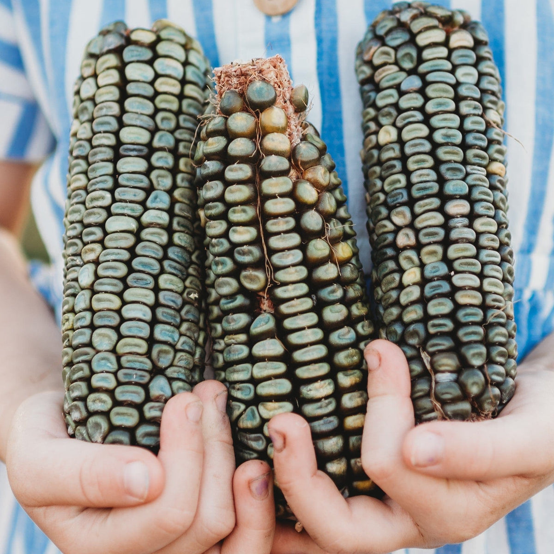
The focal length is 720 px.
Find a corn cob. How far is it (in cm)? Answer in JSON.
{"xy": [280, 271], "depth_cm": 22.6}
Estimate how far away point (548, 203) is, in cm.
29.1
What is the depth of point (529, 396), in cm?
22.9
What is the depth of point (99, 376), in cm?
22.9
